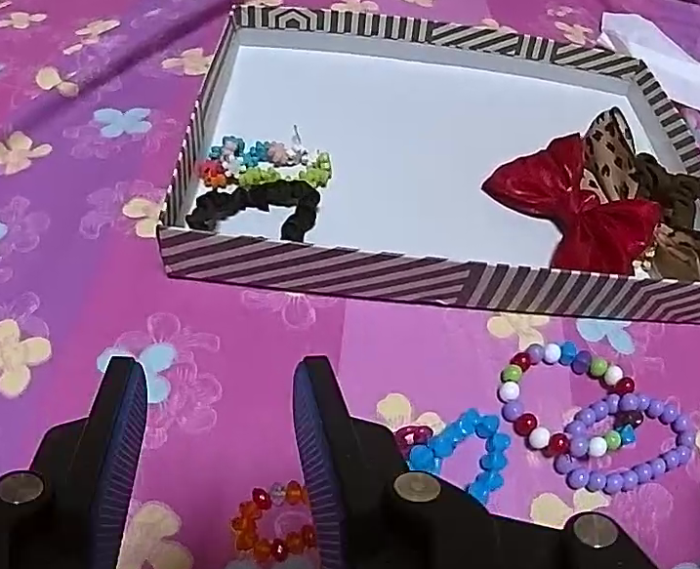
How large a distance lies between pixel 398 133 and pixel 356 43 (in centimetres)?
9.6

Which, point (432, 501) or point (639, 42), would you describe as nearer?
point (432, 501)

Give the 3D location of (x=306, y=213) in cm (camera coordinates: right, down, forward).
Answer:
(-2.3, -3.8, 31.9)

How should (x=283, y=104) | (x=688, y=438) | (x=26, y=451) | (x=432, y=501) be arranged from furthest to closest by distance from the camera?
(x=283, y=104), (x=688, y=438), (x=26, y=451), (x=432, y=501)

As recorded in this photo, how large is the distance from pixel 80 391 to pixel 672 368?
11.95 inches

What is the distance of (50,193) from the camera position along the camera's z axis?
1.045ft

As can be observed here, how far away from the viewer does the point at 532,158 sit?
354 millimetres

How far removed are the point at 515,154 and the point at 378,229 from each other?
124 mm

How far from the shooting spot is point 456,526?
2.98 inches

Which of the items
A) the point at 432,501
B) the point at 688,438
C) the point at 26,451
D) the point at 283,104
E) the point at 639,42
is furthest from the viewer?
the point at 639,42

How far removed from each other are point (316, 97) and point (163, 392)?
23.4 cm

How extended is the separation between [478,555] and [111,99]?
39.3cm

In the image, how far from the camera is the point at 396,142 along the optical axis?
14.81 inches

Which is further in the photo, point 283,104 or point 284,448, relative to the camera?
point 283,104

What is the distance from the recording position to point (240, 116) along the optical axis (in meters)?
0.374

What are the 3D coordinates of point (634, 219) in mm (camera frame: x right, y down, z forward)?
(167, -33, 321)

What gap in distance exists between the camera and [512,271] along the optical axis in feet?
0.909

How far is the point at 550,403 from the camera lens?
10.94 inches

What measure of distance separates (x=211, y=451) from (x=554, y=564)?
0.630 ft

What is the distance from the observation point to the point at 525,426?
10.30 inches

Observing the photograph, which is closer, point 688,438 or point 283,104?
point 688,438

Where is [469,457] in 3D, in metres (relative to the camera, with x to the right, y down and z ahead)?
(0.055, 0.077, 0.257)

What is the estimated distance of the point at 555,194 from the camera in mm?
338
